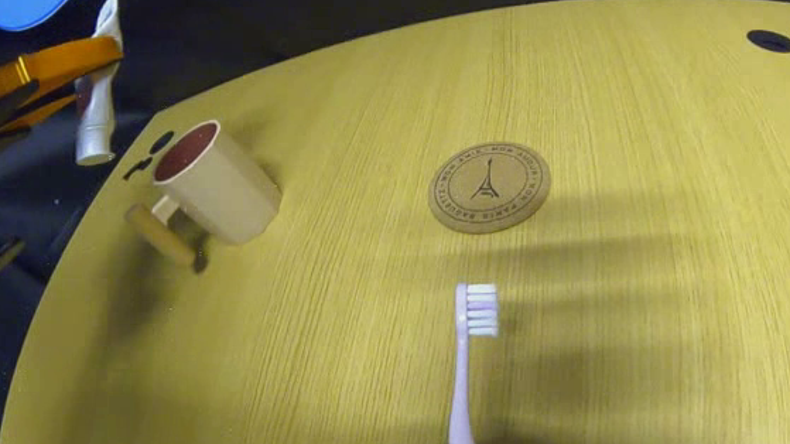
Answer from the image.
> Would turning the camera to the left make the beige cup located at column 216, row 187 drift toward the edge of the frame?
no
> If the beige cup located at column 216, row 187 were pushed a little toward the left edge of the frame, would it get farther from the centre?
yes
